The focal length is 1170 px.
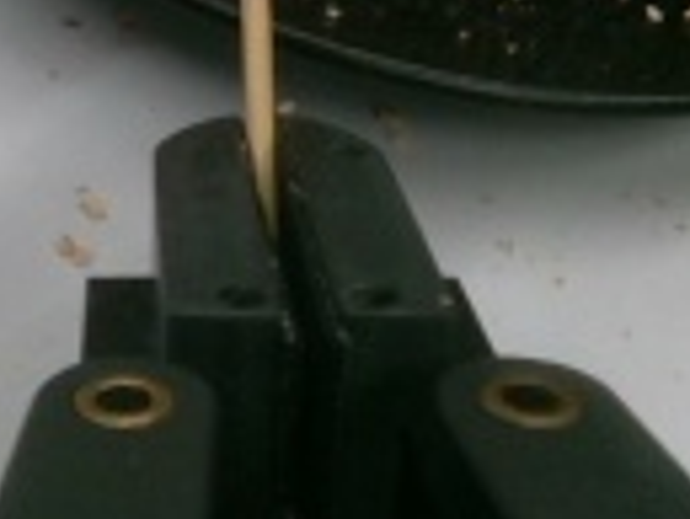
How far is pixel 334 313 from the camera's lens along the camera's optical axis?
7.9 centimetres

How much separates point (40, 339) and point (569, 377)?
0.297 feet

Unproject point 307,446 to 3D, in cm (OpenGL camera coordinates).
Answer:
(-0.3, -1.3, -8.5)

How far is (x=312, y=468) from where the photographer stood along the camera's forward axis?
3.28 inches

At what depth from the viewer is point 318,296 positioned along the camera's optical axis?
0.270 feet

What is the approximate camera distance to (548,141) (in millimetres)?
196

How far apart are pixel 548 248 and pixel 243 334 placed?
0.360 ft

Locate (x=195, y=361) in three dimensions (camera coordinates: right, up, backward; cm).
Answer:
(-1.0, -0.7, -7.9)

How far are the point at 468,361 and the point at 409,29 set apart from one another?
0.334 feet

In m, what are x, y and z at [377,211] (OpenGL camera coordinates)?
(0.002, 0.004, -0.092)

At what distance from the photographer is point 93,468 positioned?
66 millimetres

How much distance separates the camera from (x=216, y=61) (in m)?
0.19

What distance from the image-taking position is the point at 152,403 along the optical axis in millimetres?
73

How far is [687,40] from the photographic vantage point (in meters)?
0.19

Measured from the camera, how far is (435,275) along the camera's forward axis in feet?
0.27
